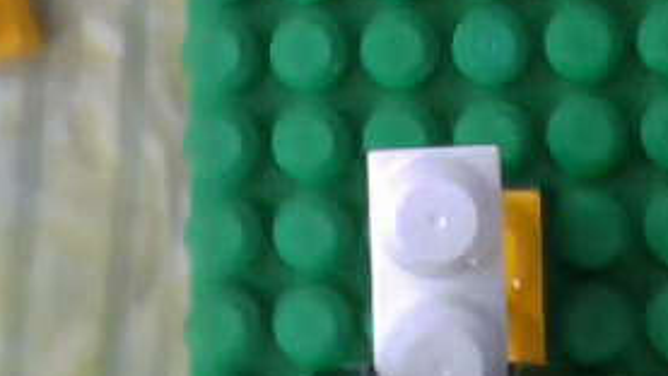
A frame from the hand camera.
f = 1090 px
I'd like the distance from the camera to the surface at [647, 160].
27.2 cm
how far away is the surface at [126, 30] from the camera in this shot
39.8 cm
So how far away from us is the surface at [500, 121] in this picture?
27.5 cm
Can you estimate how far the surface at [647, 160] is from the surface at [500, 121]?
3.9 cm
What's the distance from my viewpoint to the surface at [652, 189]?
27.2 cm
what is distance of the surface at [273, 44] to the camera
28.8 cm
Estimate the distance between the camera and the surface at [220, 191].
29.5 cm
what is distance of the surface at [278, 59] to the camera
28.8 cm
